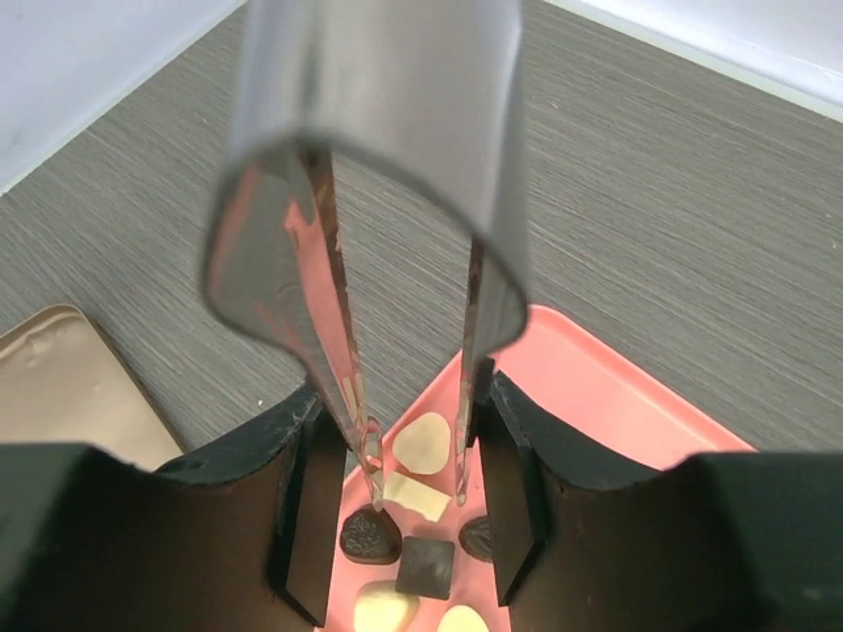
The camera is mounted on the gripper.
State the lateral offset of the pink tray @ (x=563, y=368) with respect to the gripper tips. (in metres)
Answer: right: 0.087
